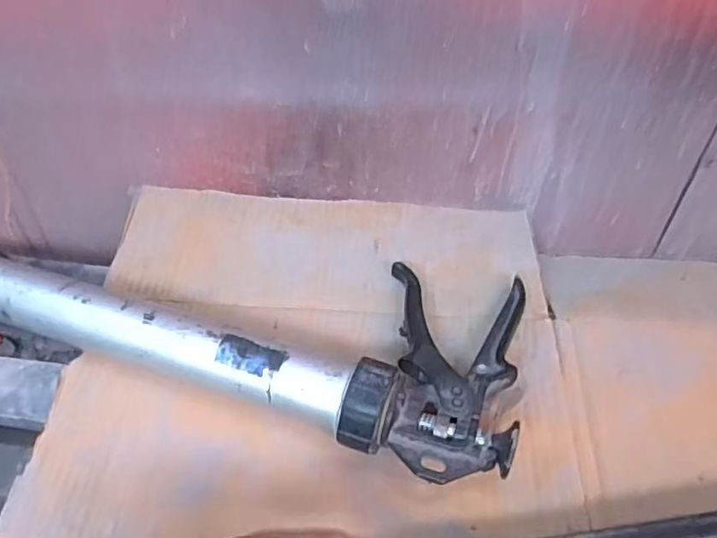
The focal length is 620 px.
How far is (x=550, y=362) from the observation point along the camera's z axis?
0.503 metres

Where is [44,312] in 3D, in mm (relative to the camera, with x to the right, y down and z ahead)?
(-257, 36, 489)

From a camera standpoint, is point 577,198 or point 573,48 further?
point 577,198

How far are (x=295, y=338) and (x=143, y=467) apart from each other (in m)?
0.155

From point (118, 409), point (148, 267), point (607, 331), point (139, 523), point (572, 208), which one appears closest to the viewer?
point (139, 523)

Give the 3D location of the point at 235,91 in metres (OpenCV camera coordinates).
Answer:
(-0.113, -0.162, 0.555)

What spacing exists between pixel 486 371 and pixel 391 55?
262 millimetres

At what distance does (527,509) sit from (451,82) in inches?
13.17

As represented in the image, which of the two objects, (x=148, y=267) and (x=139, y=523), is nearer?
(x=139, y=523)

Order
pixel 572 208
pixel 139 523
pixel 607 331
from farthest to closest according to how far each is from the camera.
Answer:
1. pixel 572 208
2. pixel 607 331
3. pixel 139 523

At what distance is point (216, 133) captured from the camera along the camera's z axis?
59.8cm

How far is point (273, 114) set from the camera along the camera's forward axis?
570mm

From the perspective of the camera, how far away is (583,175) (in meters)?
0.599

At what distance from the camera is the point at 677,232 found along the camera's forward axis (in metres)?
0.651

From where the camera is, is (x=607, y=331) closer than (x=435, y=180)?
Yes

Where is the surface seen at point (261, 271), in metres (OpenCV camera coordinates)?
(-0.090, 0.003, 0.564)

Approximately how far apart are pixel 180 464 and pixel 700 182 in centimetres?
52.3

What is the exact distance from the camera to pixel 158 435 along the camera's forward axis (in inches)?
18.10

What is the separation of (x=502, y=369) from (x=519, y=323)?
72 millimetres

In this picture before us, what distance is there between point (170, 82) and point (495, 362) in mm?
380

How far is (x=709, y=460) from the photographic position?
17.86 inches

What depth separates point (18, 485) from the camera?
17.06 inches

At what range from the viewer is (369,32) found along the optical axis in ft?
1.598
